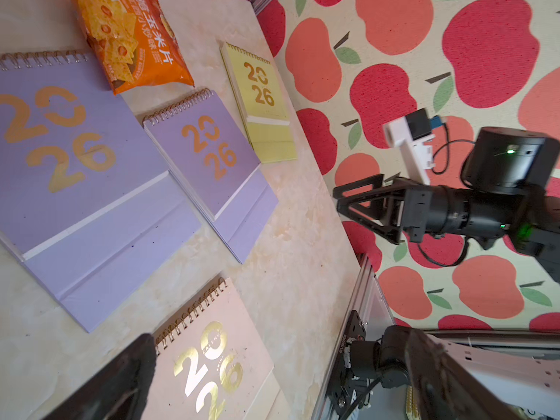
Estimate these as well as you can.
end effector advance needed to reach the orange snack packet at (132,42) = 0.253 meters.
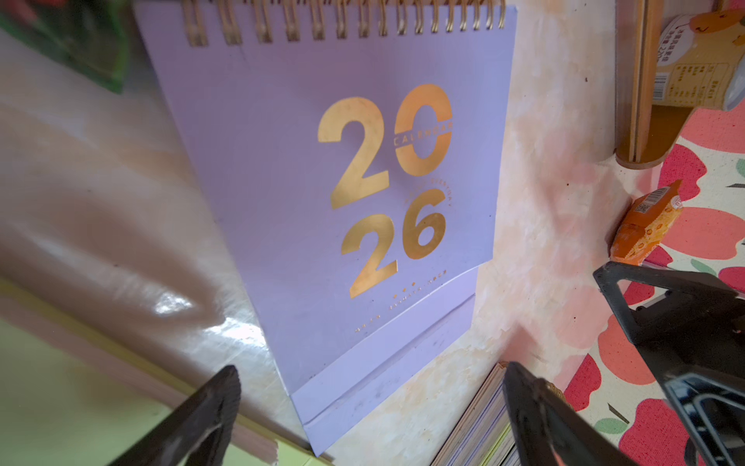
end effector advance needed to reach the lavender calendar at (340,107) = 0.038 meters.
